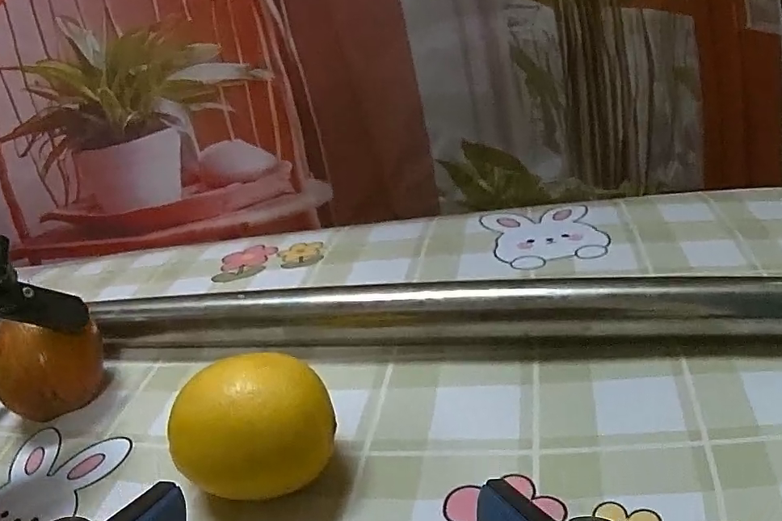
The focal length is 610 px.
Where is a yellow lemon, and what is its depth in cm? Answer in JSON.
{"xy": [253, 425], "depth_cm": 19.7}
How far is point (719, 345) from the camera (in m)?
0.225
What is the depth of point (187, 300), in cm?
31.7
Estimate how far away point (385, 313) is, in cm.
27.2
